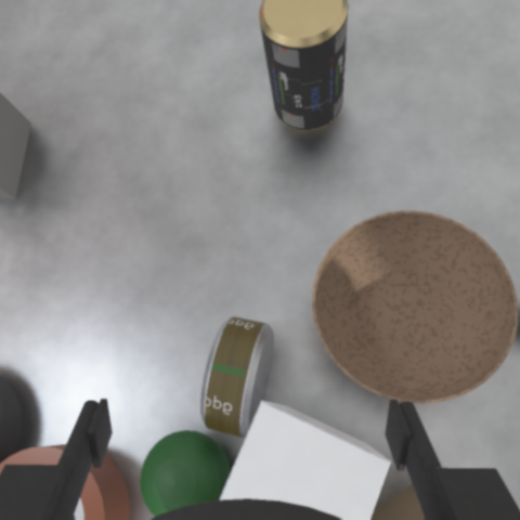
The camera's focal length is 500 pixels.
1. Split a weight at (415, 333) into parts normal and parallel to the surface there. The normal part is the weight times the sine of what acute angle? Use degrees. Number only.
90
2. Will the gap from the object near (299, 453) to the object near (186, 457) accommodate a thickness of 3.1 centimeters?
No
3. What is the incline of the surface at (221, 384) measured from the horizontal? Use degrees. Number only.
13
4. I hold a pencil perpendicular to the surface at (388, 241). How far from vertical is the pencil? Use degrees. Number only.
55
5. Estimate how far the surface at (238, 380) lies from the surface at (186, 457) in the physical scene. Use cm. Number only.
6.9
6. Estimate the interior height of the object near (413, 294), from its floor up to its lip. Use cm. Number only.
5.4
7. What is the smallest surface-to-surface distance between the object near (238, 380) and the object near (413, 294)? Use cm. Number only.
3.3
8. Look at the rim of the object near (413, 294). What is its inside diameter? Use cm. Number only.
13.6
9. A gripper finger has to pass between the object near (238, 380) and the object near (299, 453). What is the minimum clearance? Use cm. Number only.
1.3
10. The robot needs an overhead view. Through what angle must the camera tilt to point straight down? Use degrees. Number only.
18
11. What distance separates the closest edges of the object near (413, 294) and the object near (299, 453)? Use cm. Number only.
3.4
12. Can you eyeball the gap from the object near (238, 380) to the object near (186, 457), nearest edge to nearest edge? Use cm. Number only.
0.7
